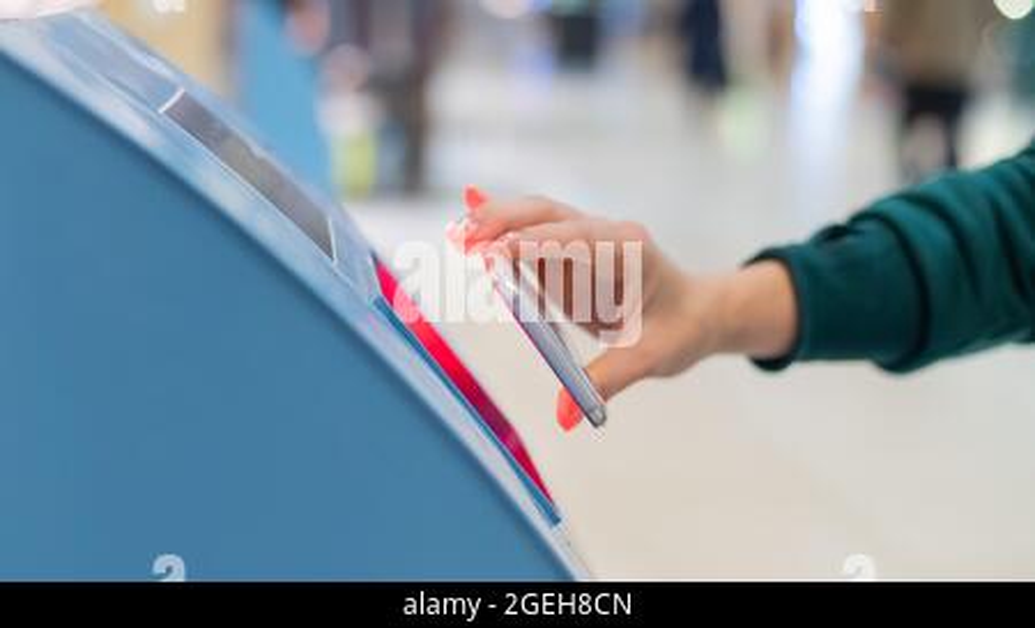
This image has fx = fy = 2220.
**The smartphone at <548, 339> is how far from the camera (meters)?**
Around 1.379 m

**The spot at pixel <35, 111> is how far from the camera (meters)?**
Around 1.232 m

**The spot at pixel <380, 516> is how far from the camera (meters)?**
Around 1.289 m

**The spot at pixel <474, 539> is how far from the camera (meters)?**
Around 1.302 m

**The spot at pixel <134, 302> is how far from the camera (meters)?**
Around 1.250 m

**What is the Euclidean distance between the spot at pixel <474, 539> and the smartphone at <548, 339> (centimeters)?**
Around 14.7 cm

